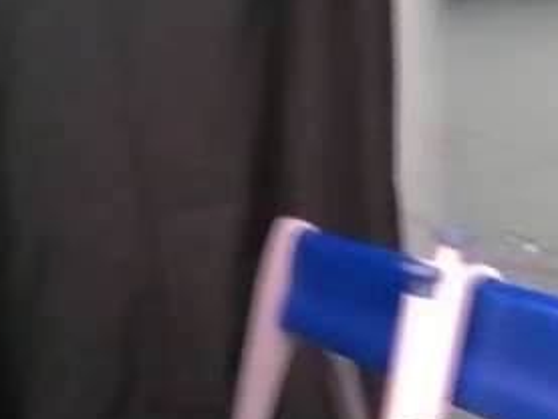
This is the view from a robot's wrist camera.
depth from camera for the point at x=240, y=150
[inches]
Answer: 34.7 in.
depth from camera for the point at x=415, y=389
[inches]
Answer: 15.3 in.
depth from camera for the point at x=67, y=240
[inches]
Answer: 32.0 in.
